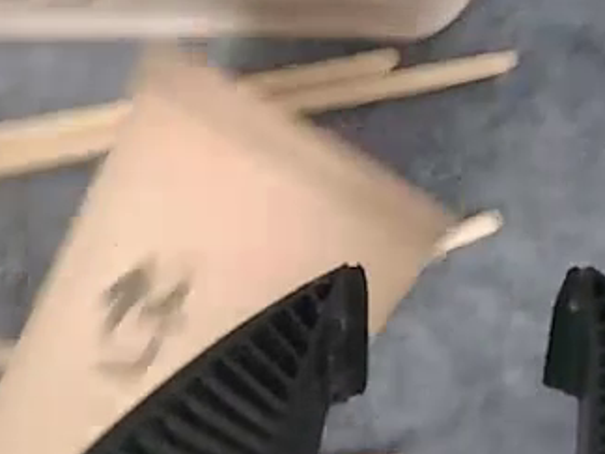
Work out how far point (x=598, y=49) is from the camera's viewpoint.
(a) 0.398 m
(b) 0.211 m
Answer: b
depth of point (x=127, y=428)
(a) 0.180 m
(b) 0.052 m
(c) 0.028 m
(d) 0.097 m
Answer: d
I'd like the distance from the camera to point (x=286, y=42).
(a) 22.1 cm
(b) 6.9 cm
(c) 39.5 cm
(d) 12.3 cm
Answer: a
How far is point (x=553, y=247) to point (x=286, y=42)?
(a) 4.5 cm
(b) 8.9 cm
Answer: b
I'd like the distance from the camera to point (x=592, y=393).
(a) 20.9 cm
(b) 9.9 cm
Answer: b
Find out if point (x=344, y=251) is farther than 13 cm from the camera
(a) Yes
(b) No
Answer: a
